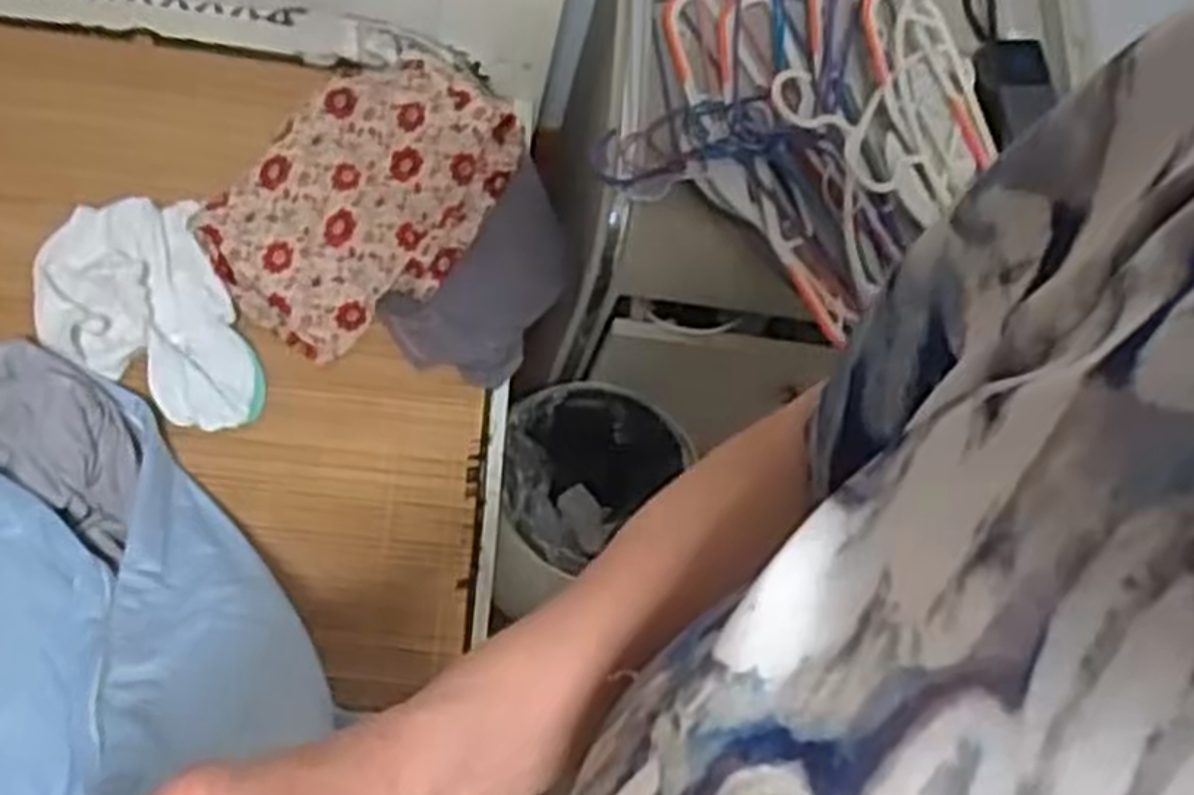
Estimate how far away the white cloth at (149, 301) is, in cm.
96.8
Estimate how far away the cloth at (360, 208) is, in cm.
100.6
